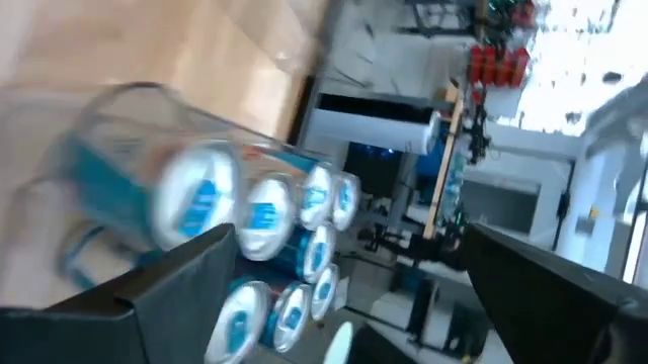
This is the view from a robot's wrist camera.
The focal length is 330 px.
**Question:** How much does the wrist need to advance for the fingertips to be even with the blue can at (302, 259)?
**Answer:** About 11.9 cm

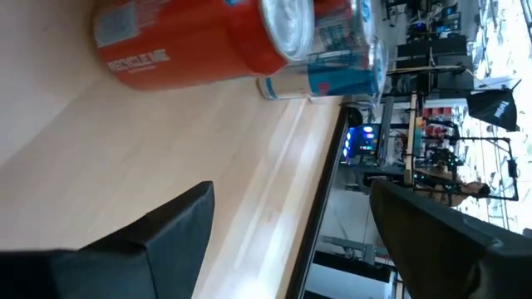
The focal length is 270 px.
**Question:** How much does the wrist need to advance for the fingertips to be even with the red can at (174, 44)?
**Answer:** About 4.8 cm

